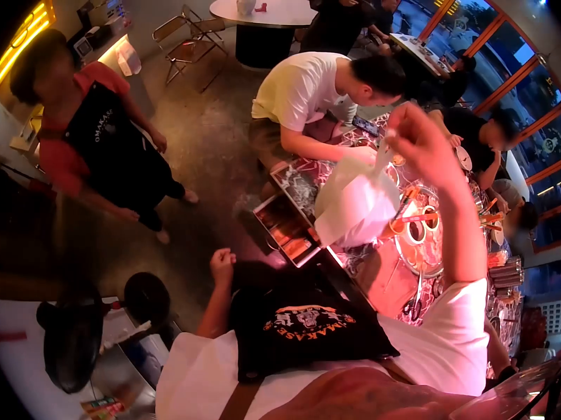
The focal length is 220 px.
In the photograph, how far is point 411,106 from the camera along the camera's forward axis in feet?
0.707

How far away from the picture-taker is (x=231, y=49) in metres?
1.965

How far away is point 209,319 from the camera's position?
1.590 feet

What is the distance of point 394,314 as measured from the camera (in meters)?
0.692

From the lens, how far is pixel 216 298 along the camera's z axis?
0.526m

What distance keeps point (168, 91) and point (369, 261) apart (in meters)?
2.277

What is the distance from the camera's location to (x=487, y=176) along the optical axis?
99.5 centimetres

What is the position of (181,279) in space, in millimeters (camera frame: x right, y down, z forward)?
(-741, 508, 1416)

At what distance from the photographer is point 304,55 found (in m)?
0.677

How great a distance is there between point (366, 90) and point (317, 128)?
51.2cm

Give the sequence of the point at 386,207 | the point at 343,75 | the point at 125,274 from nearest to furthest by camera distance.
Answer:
the point at 386,207 → the point at 343,75 → the point at 125,274

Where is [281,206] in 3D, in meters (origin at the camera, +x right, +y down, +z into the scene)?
(0.003, -0.015, 0.878)

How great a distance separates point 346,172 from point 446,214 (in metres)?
0.191

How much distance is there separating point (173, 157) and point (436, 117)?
2028 mm

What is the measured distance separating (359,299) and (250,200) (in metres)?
1.097

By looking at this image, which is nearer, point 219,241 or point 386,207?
point 386,207

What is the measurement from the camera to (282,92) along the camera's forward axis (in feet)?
2.576

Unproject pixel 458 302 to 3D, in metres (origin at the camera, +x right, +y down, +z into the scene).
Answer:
(0.276, 0.145, 0.225)

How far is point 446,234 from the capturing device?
0.913 ft

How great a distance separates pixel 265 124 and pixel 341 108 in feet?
1.383

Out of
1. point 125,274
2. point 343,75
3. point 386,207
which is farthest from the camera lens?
point 125,274

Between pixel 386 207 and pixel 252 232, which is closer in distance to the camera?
pixel 386 207
